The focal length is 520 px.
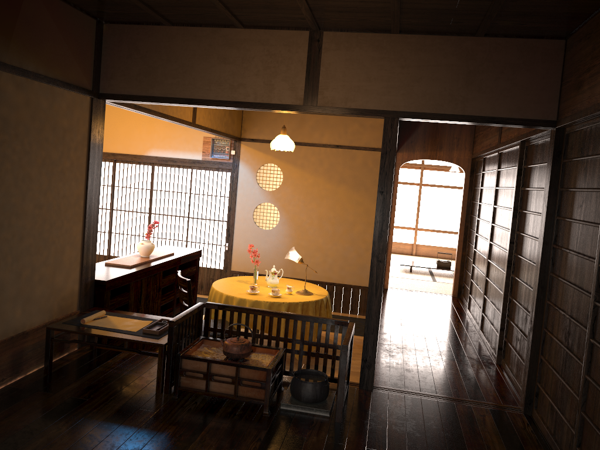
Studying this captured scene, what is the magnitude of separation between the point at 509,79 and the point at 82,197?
10.8ft

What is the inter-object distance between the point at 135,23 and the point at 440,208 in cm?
1294

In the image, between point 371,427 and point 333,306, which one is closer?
point 371,427

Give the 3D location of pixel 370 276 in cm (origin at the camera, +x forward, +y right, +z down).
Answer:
(380, 52, 49)

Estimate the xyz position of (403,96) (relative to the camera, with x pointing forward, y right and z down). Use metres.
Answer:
(3.71, 0.74, -0.81)

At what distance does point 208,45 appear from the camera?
3.95 metres

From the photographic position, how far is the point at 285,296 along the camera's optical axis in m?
5.52

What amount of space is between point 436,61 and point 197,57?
70.1 inches

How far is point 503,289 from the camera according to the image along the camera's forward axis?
466 cm

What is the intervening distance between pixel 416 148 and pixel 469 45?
3.92 meters

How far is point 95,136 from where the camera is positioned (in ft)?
13.5

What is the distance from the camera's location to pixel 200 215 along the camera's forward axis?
1002cm

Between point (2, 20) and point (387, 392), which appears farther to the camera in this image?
point (387, 392)

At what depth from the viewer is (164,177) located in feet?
34.0

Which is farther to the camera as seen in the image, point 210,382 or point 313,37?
point 313,37

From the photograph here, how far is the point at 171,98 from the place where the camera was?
4013 mm

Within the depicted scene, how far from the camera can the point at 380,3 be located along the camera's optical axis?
3.14 m

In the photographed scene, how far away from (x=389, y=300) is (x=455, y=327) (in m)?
1.25

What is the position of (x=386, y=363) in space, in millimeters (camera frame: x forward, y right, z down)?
(4439, 739, 1313)

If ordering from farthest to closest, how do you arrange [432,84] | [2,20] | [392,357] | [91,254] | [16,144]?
[392,357] > [91,254] > [432,84] > [16,144] > [2,20]

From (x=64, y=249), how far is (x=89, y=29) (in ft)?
5.50

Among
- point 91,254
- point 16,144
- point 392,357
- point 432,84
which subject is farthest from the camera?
point 392,357

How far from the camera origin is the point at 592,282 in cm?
285
